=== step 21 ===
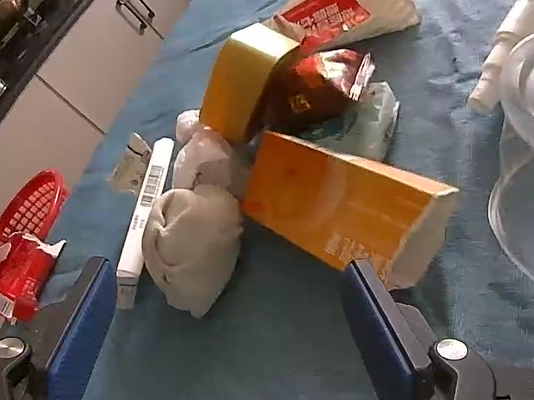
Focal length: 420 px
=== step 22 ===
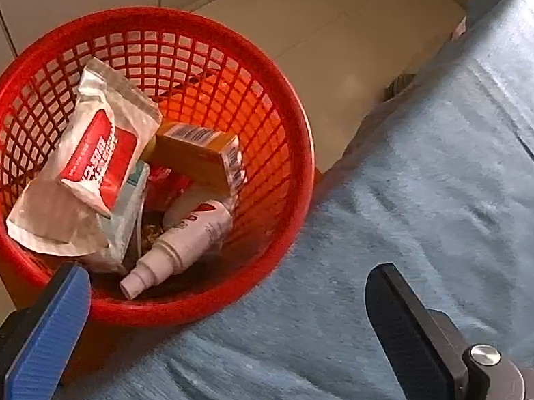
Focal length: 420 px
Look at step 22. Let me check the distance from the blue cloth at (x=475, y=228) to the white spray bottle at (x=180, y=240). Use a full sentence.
The segment joining the blue cloth at (x=475, y=228) and the white spray bottle at (x=180, y=240) has a length of 21.4 cm.
